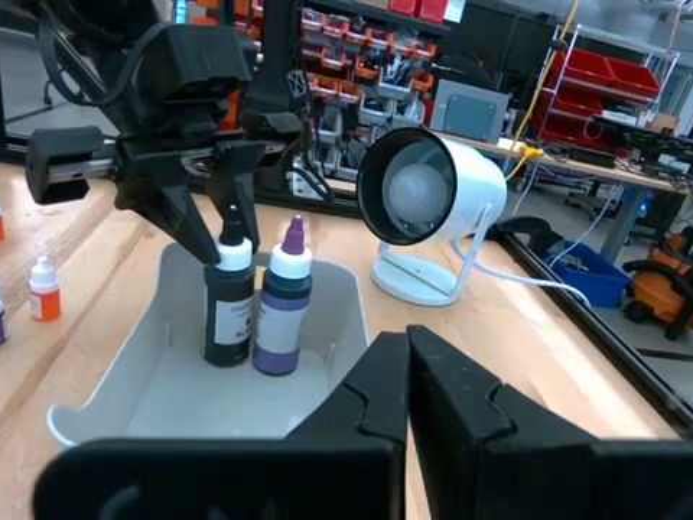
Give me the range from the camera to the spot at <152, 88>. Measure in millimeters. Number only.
289
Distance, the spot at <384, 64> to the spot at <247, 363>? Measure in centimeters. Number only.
199.5
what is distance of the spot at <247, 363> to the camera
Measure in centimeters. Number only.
35.3
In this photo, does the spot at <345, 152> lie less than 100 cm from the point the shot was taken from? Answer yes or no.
No
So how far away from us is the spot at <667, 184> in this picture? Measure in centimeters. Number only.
252.6
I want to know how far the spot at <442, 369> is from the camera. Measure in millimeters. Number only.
79
